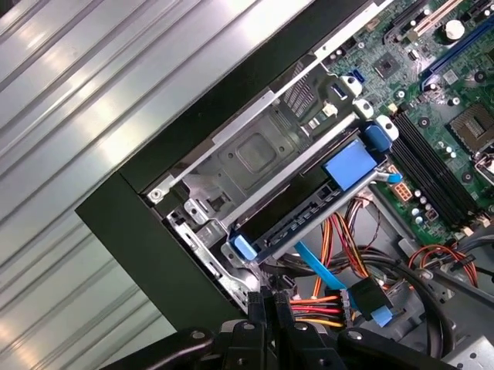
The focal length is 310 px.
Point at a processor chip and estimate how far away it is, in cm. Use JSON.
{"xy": [472, 126], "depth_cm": 32.0}
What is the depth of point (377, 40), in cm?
31.8
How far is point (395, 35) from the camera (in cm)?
31.7
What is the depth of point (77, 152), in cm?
35.2
